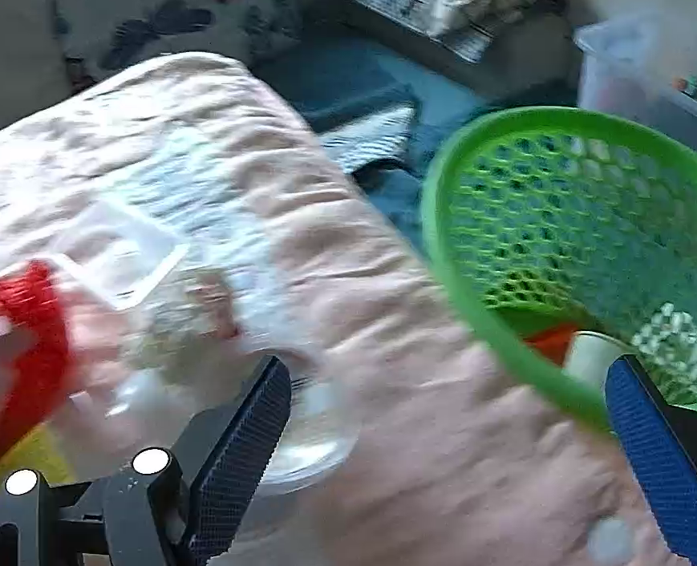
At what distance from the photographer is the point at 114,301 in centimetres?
26.8

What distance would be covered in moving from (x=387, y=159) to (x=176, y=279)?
59.3 cm

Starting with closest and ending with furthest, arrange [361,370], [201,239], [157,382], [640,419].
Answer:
[640,419], [157,382], [361,370], [201,239]

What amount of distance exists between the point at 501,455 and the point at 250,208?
0.209 meters

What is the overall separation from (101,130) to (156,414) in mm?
308

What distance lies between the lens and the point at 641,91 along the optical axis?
0.527 metres

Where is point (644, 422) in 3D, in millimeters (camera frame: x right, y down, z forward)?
(59, 31, 86)

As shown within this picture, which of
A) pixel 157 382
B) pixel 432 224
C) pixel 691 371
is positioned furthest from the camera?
pixel 691 371

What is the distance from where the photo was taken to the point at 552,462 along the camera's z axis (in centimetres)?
19.3

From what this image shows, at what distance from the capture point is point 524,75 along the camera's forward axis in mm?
873

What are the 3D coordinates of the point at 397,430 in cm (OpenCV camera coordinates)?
(2.0, 6.6, 21.3)

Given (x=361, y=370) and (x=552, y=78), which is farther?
(x=552, y=78)

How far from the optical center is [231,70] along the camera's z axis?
17.17 inches

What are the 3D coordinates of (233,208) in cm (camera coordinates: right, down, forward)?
(-7.5, -4.6, 31.1)

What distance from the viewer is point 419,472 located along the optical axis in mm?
200

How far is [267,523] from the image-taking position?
0.192m

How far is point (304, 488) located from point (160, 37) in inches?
39.97

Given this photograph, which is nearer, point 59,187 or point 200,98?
point 59,187

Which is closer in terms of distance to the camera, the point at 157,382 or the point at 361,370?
the point at 157,382

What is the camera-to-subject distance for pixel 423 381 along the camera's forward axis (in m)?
0.225

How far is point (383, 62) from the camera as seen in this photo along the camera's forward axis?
102.7 cm

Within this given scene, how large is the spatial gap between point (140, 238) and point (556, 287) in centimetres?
39.3

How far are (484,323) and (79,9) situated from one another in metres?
1.045
